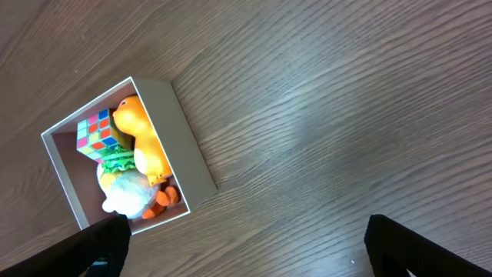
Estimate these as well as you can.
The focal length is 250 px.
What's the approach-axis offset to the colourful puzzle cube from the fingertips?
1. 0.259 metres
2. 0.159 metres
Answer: 1
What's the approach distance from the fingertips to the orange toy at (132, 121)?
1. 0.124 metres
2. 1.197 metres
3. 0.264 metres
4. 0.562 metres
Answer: 3
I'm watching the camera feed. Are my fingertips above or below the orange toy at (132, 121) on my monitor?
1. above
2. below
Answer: 2
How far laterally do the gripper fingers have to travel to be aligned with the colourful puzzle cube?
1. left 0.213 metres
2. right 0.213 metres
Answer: 1
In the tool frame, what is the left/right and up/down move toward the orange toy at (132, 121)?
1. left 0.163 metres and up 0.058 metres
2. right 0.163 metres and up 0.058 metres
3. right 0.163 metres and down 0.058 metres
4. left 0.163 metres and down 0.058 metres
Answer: 4
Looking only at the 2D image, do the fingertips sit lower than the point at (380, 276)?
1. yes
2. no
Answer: 2
